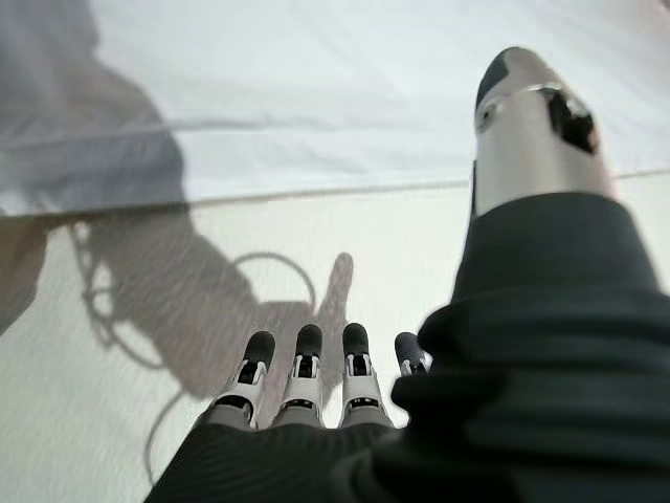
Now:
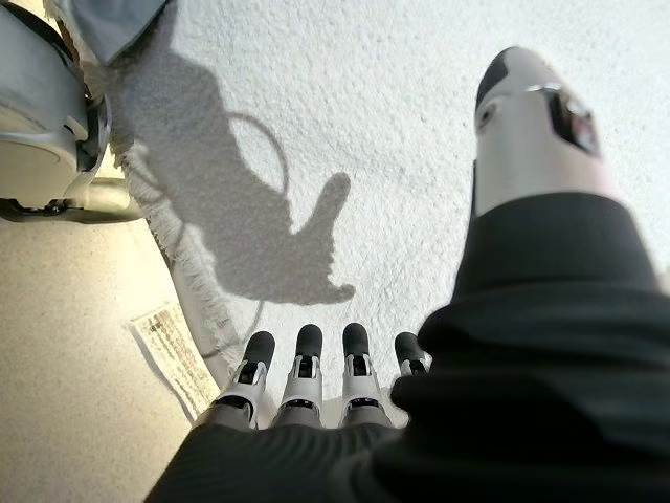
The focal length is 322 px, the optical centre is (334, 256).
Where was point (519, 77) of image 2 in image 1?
on the gripper
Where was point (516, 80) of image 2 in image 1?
on the gripper
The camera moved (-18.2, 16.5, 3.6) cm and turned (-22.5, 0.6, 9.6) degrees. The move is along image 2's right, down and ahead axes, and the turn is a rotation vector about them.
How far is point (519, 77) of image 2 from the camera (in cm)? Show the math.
Match in image 1: it moves with the camera, so can't triangulate
Estimated depth ≈ 6.8 cm
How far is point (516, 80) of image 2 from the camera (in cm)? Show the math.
Match in image 1: it moves with the camera, so can't triangulate
Estimated depth ≈ 6.8 cm
